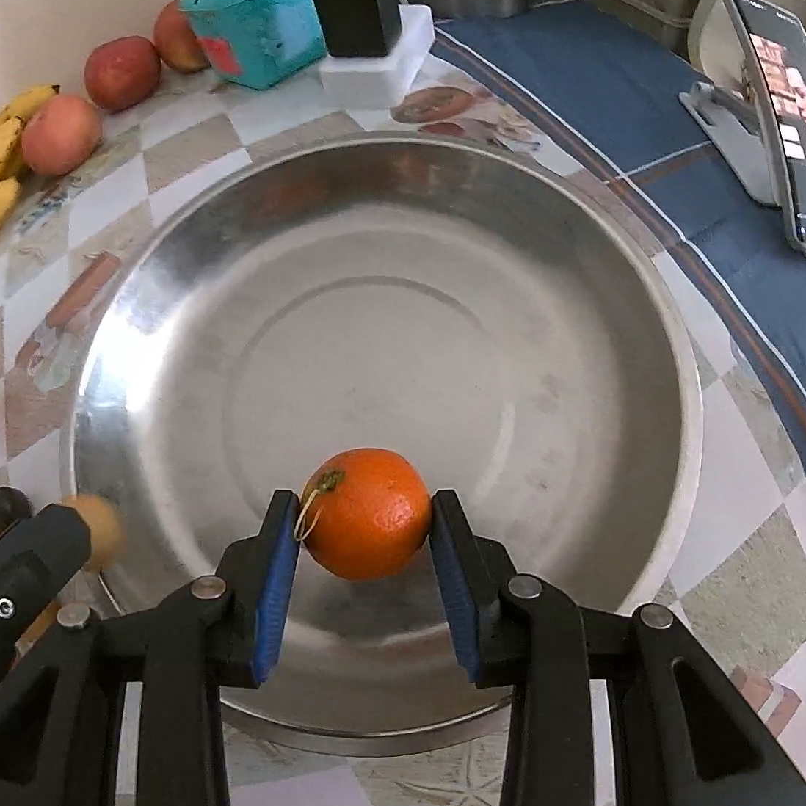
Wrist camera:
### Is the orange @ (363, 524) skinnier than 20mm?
nope

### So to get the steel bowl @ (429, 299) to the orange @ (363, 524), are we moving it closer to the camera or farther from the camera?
closer

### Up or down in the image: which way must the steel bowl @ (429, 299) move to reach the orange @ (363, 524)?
down

